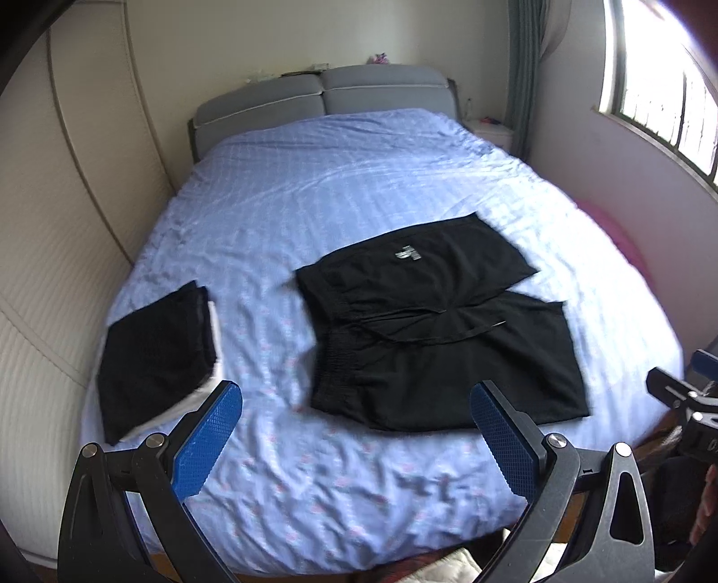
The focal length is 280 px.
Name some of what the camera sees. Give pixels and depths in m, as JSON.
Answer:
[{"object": "blue bed", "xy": [342, 192], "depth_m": 0.823}]

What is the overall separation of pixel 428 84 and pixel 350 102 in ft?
1.86

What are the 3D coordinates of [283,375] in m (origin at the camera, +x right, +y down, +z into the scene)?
(-0.128, 0.126, 0.464)

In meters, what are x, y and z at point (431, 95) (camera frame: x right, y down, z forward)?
(0.504, -1.381, 1.384)

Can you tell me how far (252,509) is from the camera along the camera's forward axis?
0.32 metres

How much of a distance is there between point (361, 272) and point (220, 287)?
344 millimetres

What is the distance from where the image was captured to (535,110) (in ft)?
4.47

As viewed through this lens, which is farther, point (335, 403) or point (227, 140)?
point (227, 140)

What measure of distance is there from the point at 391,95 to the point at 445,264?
1.45 m

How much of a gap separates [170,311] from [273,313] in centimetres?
22.0

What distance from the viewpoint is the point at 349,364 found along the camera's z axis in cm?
45.1

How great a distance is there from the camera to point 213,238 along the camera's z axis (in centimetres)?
75.0

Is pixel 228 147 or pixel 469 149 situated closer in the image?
pixel 469 149

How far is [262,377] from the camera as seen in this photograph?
0.46 metres

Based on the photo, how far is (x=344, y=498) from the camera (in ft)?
1.11

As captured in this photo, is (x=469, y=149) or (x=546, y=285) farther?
(x=469, y=149)

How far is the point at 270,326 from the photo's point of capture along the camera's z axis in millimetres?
526

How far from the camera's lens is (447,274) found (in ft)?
1.86
